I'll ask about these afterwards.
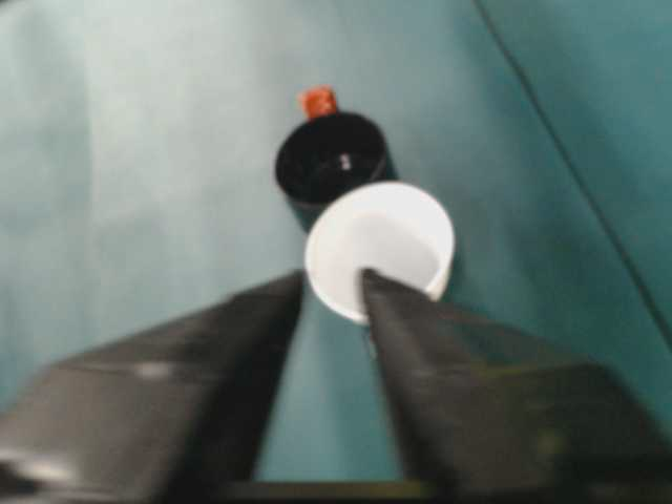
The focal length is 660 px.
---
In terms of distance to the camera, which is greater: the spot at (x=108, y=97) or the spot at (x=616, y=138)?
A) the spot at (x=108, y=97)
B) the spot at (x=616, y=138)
A) the spot at (x=108, y=97)
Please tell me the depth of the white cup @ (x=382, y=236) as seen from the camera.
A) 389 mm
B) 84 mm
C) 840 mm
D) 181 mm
A) 389 mm
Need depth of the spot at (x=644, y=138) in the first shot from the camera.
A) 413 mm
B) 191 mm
A) 413 mm
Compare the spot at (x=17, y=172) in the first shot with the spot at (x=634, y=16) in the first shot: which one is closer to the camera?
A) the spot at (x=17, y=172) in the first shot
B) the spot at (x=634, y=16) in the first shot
B) the spot at (x=634, y=16) in the first shot
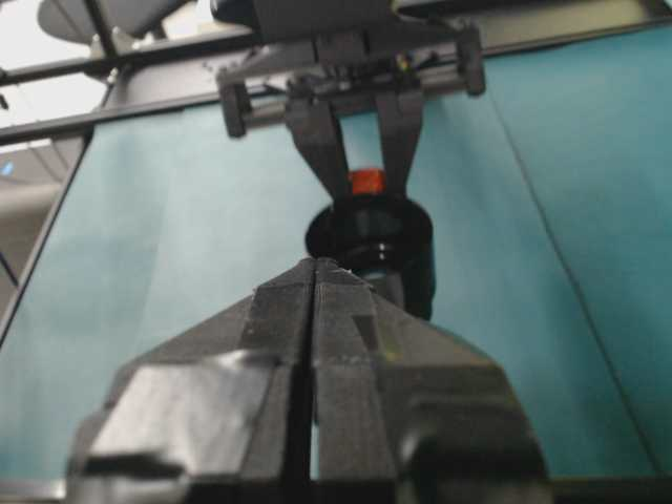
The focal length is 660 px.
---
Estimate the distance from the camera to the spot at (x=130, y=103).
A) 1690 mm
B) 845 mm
B) 845 mm
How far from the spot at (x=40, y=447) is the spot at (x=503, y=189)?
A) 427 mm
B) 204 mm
A) 427 mm
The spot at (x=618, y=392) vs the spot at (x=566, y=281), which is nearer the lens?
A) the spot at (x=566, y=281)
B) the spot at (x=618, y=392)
B) the spot at (x=618, y=392)
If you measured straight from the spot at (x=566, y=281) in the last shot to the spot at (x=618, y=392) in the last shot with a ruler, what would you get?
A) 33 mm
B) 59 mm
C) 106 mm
C) 106 mm
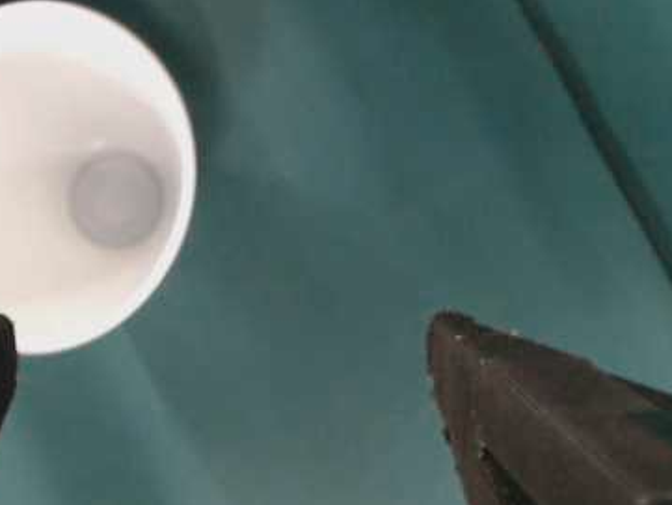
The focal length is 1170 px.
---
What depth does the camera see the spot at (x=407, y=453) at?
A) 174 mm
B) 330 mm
B) 330 mm
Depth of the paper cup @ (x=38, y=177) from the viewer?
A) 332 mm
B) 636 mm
A) 332 mm
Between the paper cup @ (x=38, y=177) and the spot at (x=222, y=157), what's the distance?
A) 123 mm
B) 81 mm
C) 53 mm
C) 53 mm
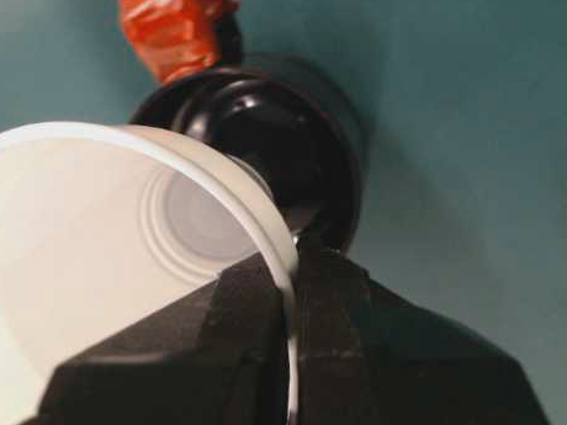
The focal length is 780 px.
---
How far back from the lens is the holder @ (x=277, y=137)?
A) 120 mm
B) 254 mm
B) 254 mm
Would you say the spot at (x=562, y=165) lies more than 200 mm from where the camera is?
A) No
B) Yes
B) Yes
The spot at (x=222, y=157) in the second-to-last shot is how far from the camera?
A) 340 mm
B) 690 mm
A) 340 mm
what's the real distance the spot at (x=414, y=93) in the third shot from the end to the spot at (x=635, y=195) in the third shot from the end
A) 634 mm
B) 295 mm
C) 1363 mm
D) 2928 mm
B) 295 mm
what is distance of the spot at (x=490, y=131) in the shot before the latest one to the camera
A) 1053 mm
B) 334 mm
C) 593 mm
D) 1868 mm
B) 334 mm
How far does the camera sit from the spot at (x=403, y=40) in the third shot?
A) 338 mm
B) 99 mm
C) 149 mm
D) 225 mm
A) 338 mm
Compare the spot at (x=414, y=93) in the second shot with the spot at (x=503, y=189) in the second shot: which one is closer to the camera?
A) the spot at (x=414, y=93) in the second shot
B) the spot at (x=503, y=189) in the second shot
A) the spot at (x=414, y=93) in the second shot
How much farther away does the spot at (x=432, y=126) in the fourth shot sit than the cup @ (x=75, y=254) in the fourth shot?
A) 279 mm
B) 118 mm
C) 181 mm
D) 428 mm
B) 118 mm
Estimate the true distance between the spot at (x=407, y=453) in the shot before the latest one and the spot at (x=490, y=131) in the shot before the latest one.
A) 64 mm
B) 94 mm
B) 94 mm
